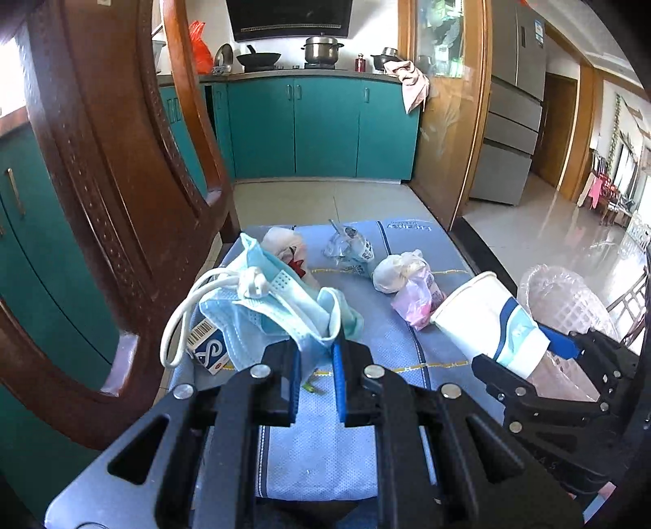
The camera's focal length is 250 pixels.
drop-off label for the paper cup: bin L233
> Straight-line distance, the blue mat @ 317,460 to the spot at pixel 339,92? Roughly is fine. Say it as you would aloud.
one hundred sixty-five centimetres
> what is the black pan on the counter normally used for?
it's normally used for frying or cooking food.
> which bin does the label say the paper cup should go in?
it should go in bin L233.
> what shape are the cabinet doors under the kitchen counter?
they're rectangular.
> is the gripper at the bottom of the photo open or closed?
the gripper is open.
